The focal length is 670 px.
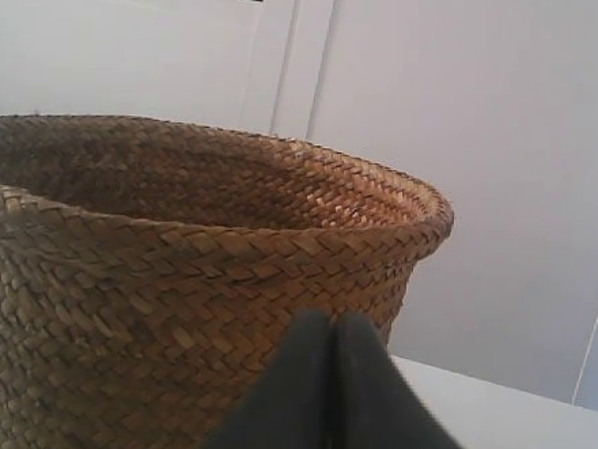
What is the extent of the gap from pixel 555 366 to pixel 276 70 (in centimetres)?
63.8

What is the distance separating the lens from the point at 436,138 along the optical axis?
3.292 feet

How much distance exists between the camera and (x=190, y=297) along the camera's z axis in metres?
0.254

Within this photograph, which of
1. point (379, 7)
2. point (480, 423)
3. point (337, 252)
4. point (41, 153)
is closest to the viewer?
point (337, 252)

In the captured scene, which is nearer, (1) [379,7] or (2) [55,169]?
(2) [55,169]

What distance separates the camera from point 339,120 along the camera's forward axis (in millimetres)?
1020

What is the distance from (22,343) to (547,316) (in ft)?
2.997

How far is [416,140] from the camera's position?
3.310ft

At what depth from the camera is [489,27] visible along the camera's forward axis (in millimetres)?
955

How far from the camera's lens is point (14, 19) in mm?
1060

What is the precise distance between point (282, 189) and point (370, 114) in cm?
58.4

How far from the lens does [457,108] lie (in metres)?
0.988

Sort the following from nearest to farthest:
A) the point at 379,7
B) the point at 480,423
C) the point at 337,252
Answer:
1. the point at 337,252
2. the point at 480,423
3. the point at 379,7

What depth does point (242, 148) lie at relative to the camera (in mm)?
461

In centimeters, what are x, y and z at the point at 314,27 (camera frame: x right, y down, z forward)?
(2.3, -29.6, 99.3)

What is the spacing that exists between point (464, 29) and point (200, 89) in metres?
0.411

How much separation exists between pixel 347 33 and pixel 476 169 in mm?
284

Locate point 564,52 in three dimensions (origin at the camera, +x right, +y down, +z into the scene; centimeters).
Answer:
(38.5, -24.9, 94.7)

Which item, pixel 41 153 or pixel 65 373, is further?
pixel 41 153

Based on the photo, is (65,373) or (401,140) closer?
(65,373)

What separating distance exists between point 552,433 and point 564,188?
46.3 centimetres

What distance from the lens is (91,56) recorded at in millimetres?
1056

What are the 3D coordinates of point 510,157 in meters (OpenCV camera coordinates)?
(0.319, -0.101, 0.993)
